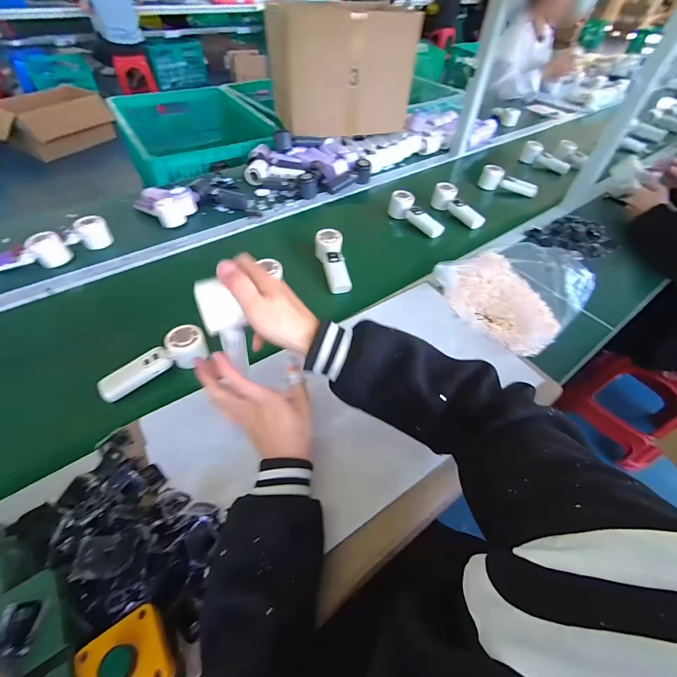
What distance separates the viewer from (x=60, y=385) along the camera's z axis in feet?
2.080

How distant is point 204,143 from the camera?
147.4 centimetres

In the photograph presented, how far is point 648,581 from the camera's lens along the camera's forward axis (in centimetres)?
14.5

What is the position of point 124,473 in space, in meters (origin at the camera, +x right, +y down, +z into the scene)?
(-0.281, 0.178, 0.428)

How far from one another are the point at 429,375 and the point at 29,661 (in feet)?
1.502

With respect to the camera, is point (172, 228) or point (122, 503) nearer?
point (122, 503)

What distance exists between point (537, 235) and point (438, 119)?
2.392ft

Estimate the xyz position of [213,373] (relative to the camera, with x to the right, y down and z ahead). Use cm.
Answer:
(-14.0, 4.0, 36.7)

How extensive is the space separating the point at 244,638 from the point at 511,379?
0.514 metres

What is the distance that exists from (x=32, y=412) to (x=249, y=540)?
1.748 feet

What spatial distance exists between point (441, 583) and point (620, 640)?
14.8cm

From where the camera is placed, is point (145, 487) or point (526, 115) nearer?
point (145, 487)

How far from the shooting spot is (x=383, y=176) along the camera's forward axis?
3.462 ft

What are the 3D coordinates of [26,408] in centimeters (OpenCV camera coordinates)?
(-55.7, 12.5, 58.3)

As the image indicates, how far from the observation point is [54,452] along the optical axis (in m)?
0.620

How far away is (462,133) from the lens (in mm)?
1123

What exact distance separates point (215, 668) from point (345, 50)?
129.8 centimetres

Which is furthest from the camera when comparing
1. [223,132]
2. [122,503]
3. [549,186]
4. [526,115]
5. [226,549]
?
[526,115]

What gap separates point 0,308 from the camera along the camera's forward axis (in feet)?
1.923

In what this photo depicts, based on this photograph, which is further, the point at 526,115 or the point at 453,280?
the point at 526,115

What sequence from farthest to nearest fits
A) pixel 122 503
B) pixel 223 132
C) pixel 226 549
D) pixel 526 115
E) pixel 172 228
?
pixel 526 115 > pixel 223 132 > pixel 172 228 > pixel 122 503 > pixel 226 549

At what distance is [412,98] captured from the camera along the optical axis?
1650 mm

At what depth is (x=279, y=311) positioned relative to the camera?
13.31 inches
